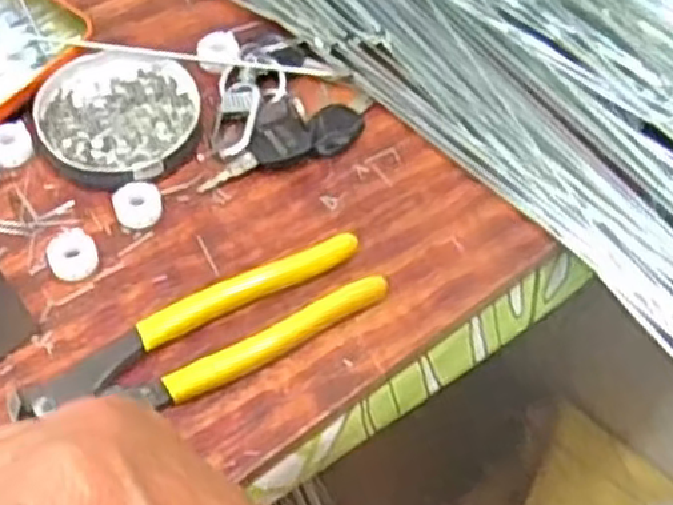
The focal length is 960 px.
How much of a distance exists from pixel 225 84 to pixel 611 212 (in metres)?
0.202

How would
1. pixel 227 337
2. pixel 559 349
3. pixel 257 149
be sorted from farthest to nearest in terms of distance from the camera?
pixel 559 349 > pixel 257 149 > pixel 227 337

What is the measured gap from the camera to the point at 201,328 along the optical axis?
1.374 feet

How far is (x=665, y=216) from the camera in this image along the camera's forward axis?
0.474 meters

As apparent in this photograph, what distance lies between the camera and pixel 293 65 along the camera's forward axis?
506 mm

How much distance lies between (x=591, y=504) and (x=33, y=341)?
79.0cm

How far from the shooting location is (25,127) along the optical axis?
0.467 meters

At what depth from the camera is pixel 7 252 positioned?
1.429ft

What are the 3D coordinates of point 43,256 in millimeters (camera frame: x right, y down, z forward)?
(-135, 2, 434)

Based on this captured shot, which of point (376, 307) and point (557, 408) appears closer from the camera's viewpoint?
point (376, 307)

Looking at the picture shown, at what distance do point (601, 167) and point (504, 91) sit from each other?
6.2 centimetres

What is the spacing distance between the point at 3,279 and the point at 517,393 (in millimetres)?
856

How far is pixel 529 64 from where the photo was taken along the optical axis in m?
0.499

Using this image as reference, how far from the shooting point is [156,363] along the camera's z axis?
0.408 m

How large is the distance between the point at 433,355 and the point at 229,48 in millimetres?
194

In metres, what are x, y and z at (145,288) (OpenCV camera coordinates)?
(-0.087, 0.016, 0.432)

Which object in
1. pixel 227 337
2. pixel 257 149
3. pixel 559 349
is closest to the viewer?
pixel 227 337

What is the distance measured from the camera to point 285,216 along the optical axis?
0.461 meters

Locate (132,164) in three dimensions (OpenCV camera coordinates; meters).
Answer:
(-0.099, -0.043, 0.461)

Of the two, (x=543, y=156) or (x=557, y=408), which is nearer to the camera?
(x=543, y=156)

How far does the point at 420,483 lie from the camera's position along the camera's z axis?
3.924ft

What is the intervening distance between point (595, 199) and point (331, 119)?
134mm
